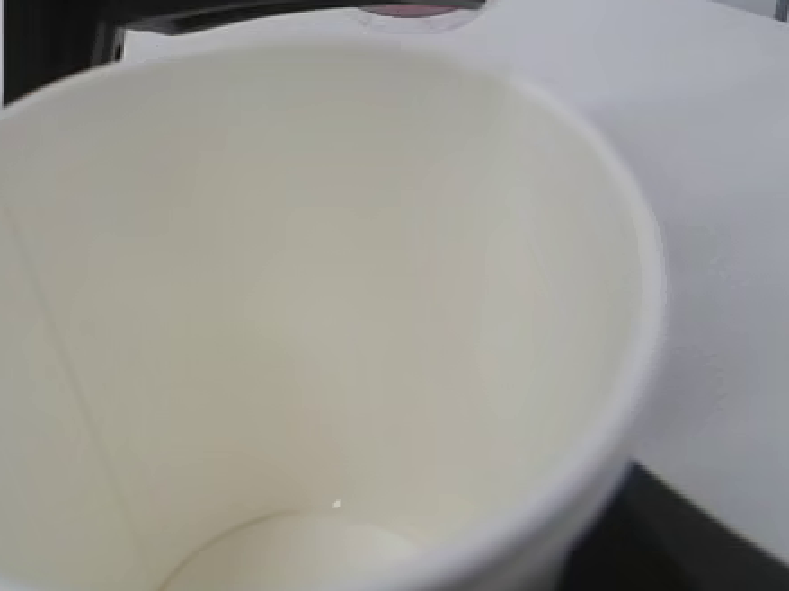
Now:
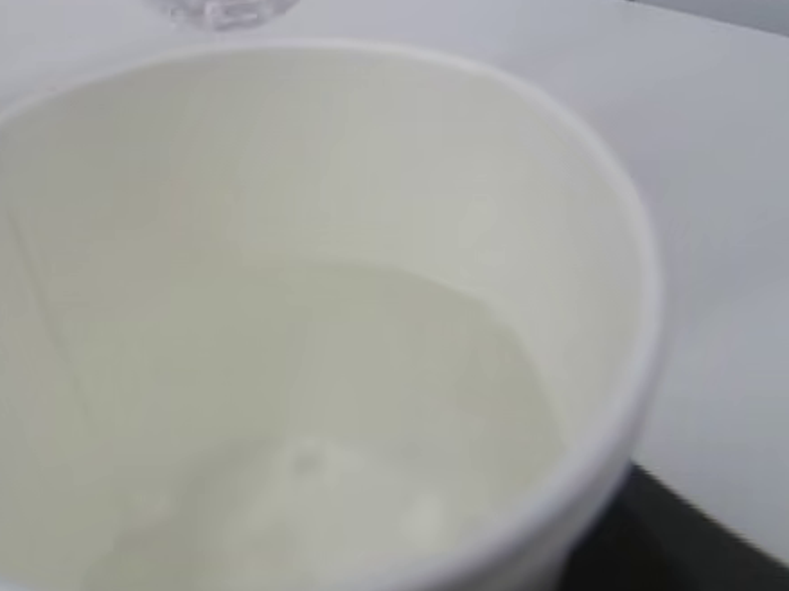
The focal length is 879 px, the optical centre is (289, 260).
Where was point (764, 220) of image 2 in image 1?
out of view
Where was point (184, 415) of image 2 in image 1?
[341, 398]
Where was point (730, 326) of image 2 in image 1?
out of view
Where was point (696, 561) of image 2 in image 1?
on the gripper
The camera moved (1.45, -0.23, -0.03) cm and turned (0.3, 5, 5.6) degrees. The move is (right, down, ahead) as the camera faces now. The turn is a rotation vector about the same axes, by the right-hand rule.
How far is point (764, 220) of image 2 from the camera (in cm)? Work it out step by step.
In image 1: out of view, so can't triangulate
Estimated depth: about 27.4 cm
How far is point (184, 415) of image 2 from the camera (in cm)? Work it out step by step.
In image 1: (341, 398)
Lens distortion: small
Corrected for the turn = (341, 398) rotated by (-0.3, -5, -5.6) degrees = (278, 400)
Disparity in x = 278 - 184 = 94 px
Pixels from centre = 278 - 289 = -11 px
Depth = (focal length * move right - pixels from centre * move ahead) / disparity = (879 * 1.45 - (-11) * (-0.03)) / 94 = (1274.55 - 0.33) / 94 = 1274.22 / 94 = 13.6 cm
